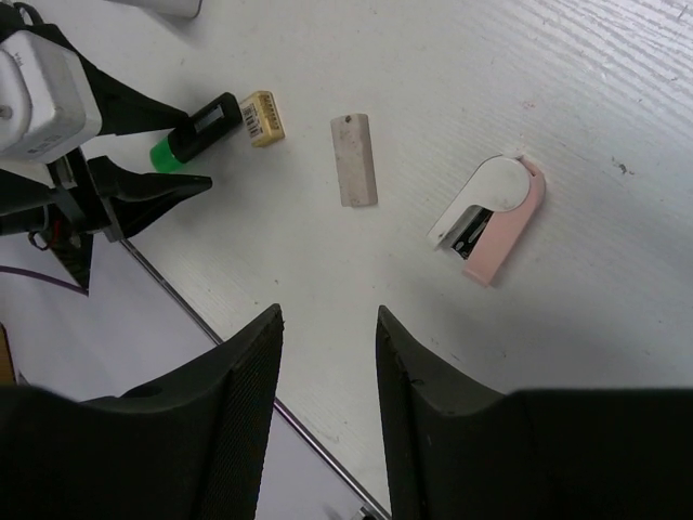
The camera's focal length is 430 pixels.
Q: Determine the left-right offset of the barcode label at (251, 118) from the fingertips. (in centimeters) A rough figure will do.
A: 6 centimetres left
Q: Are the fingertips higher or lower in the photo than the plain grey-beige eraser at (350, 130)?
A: lower
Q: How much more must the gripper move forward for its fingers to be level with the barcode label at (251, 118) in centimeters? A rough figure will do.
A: 18 centimetres
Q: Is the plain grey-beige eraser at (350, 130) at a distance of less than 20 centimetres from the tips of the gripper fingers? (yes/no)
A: yes
